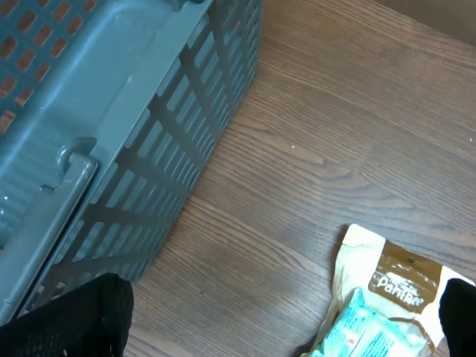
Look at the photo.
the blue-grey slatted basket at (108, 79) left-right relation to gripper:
Left
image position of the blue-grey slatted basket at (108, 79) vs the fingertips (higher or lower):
Higher
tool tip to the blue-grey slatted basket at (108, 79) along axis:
36 cm
